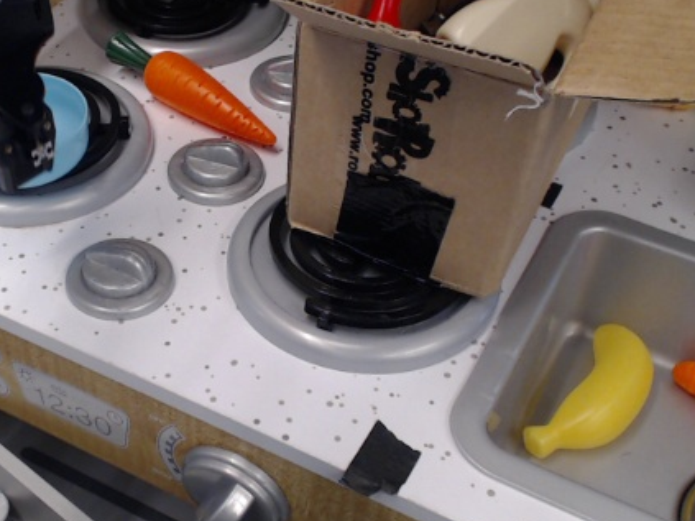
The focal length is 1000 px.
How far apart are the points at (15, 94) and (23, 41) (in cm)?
2.7
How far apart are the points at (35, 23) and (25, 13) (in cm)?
0.9
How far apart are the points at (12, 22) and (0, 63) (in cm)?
1.9
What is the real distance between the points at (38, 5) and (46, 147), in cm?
5.9
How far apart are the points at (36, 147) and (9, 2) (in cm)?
6.0
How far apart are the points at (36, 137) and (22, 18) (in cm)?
4.9
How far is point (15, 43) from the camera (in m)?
0.423
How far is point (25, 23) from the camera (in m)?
0.419
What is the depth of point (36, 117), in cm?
41.0
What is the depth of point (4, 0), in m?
0.401
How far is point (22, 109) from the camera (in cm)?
41.2
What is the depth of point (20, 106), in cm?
41.2
